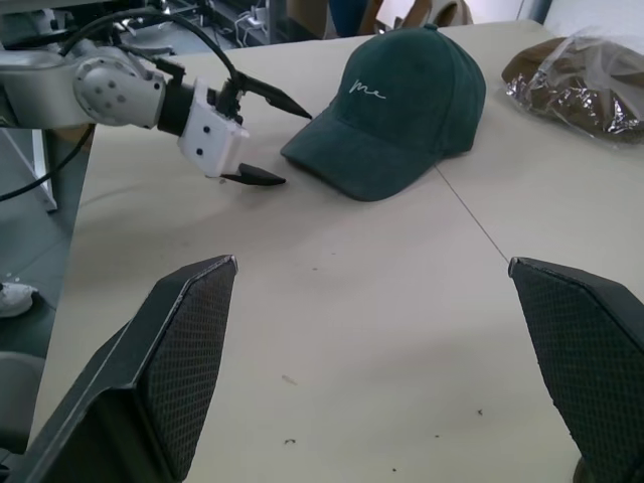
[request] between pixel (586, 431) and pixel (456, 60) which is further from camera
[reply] pixel (456, 60)
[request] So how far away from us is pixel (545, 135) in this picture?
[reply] 52.3 cm
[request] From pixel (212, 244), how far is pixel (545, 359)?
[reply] 32.5 cm
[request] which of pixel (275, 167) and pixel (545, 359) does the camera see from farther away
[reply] pixel (275, 167)
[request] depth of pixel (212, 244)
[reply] 37.5 cm
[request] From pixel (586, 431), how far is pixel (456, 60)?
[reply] 44.1 cm
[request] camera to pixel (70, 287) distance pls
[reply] 34.5 cm
